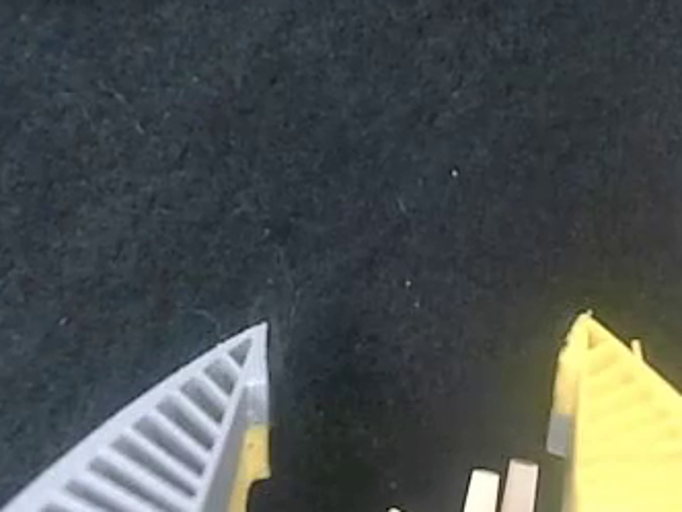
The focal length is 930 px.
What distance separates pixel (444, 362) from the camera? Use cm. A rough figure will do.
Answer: 15cm
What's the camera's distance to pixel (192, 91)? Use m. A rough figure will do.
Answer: 0.15m
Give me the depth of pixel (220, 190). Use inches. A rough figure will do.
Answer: 6in
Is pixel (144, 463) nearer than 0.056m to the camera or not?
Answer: no
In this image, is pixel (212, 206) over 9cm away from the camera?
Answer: yes
